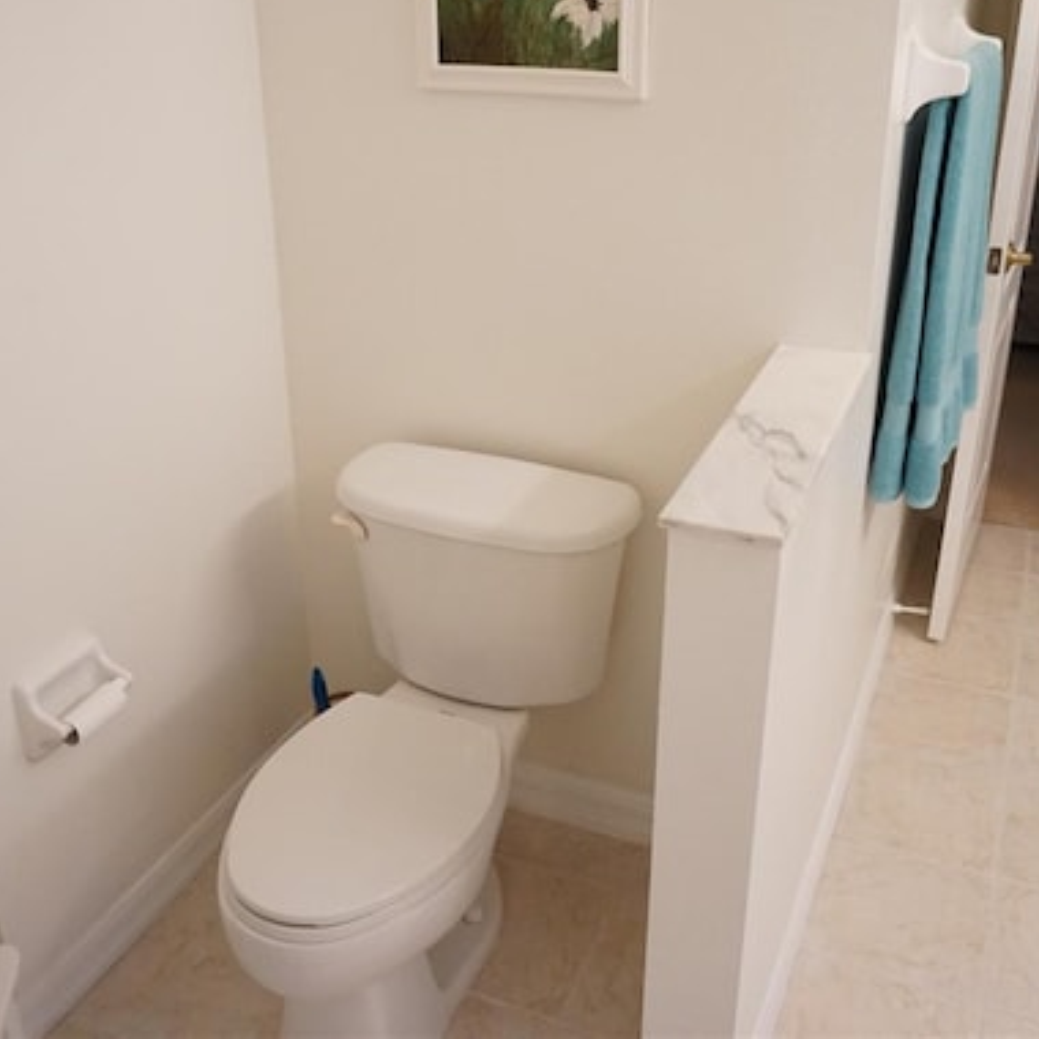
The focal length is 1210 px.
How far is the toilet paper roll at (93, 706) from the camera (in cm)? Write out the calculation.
Opposite edges: (67, 736), (129, 679)
True size: about 11.3 cm
Apparent size = sqrt((129 - 67)^2 + (736 - 679)^2) = 84 px
Depth = focal length * true size / apparent size = 1210 * 11.3 / 84 = 162.8 cm
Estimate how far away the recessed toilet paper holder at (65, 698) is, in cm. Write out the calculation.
Opposite edges: (24, 754), (125, 668)
True size: about 18.0 cm
Apparent size = sqrt((125 - 24)^2 + (754 - 668)^2) = 133 px
Depth = focal length * true size / apparent size = 1210 * 18.0 / 133 = 163.8 cm
